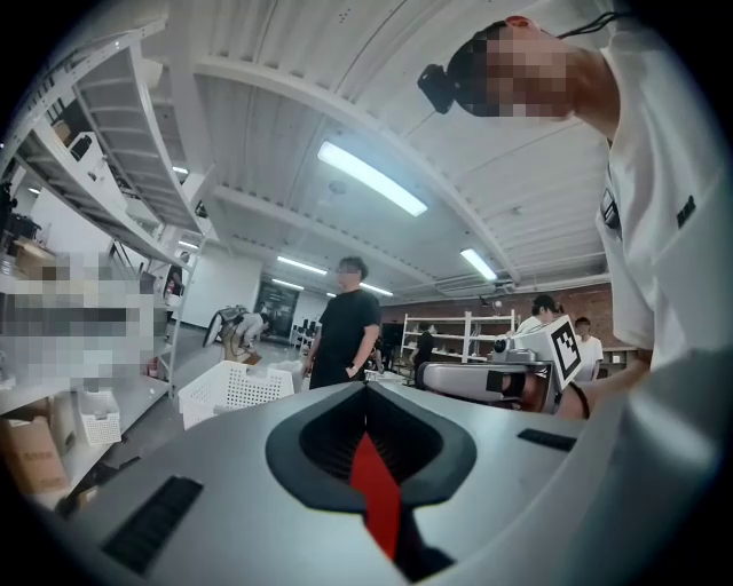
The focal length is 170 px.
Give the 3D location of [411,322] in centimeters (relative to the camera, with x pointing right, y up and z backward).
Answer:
(144.6, -78.9, -518.5)

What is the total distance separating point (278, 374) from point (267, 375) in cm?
4.5

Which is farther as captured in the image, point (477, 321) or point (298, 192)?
point (477, 321)

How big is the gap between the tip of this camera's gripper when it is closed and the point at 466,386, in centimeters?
9.7

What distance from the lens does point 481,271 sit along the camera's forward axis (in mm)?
2733

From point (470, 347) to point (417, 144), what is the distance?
4.16 metres

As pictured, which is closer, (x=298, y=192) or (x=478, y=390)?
(x=478, y=390)

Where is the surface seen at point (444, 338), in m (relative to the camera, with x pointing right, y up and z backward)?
(2.136, -1.110, -4.304)

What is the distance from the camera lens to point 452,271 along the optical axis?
12.722ft

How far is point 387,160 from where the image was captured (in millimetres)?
1586

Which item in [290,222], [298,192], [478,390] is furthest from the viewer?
[290,222]

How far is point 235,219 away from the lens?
3028 millimetres

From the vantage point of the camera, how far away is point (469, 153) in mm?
1264

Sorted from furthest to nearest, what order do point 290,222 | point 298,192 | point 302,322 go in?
point 302,322 → point 290,222 → point 298,192

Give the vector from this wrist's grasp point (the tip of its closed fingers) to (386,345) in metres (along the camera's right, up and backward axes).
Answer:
(0.674, -1.458, -5.141)

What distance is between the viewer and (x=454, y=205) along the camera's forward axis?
1746mm

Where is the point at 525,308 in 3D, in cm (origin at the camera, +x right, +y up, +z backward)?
(350.7, -25.9, -299.0)

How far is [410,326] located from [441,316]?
981mm

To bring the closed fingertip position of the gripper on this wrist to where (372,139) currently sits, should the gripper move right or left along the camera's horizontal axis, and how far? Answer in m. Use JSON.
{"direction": "right", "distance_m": 0.062}

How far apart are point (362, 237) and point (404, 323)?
3.08 m

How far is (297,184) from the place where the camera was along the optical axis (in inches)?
82.62

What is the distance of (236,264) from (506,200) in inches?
259.08

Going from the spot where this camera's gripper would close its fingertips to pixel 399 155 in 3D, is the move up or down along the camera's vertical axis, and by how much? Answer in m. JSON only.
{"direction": "up", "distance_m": 1.341}

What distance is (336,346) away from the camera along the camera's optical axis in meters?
1.31

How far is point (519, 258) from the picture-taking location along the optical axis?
8.542ft

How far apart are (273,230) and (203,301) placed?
3.38 metres

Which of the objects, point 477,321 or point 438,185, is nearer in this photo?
point 438,185
